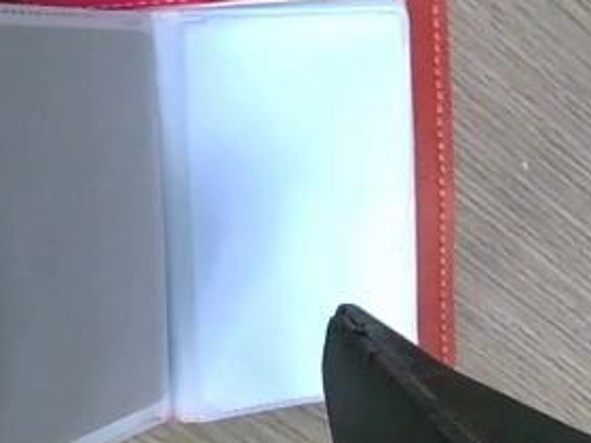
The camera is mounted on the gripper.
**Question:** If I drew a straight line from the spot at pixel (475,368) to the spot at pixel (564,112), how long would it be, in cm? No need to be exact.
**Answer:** Just about 7 centimeters.

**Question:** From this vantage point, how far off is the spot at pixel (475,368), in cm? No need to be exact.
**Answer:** The camera is 23 centimeters from the spot at pixel (475,368).

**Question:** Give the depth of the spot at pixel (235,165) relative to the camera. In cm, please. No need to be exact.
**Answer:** It's 20 centimeters away.

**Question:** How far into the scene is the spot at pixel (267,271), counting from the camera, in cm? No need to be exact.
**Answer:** 20 centimeters, roughly.

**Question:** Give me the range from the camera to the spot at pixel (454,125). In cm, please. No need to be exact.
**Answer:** I'd estimate 22 centimeters.

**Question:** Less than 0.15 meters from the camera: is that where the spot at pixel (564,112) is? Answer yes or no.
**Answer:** No

